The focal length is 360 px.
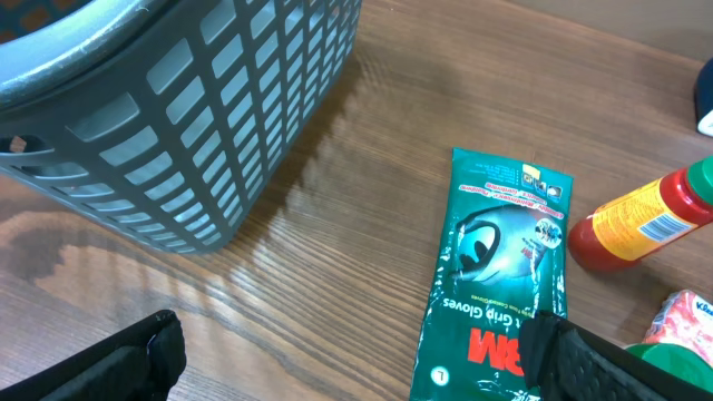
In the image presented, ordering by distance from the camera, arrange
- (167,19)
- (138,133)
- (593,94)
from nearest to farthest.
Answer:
(167,19) < (138,133) < (593,94)

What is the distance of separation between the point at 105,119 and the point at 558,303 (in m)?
0.383

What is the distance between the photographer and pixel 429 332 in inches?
13.06

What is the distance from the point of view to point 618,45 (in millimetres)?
553

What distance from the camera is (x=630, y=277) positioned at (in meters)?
0.380

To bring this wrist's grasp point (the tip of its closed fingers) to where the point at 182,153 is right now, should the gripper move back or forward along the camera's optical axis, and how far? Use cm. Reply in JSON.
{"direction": "forward", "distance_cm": 10.4}

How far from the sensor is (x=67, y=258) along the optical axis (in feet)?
1.162

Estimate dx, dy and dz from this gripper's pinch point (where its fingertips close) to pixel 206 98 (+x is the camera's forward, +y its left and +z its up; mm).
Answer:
(100, 81, 90)

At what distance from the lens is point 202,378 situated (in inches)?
12.44

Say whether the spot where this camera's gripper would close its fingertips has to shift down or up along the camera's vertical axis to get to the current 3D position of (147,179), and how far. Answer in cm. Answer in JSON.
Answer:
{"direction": "up", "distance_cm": 4.5}

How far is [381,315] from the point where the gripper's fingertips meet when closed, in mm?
266

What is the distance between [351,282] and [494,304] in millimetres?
138

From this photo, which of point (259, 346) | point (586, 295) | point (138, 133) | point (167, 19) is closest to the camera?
point (167, 19)

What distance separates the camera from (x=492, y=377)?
0.313 meters

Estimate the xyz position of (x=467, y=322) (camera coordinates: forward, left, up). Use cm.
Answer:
(33.4, -10.2, -11.2)

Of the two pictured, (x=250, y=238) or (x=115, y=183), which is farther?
(x=250, y=238)

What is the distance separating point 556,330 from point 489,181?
0.333 meters

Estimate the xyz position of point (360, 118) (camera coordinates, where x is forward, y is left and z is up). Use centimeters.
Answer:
(45.5, -0.4, 10.4)

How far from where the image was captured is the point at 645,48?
1.814 ft

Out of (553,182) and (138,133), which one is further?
(553,182)

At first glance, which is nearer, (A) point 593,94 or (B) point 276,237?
(B) point 276,237

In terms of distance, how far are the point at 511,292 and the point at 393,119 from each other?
0.244 meters

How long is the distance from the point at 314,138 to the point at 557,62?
379 mm

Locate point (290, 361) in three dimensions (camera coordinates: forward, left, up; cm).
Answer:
(32.6, 6.1, -14.5)

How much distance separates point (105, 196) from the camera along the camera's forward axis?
0.188 meters

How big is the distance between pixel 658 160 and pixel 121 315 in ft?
2.086

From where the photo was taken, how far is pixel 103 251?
0.360 meters
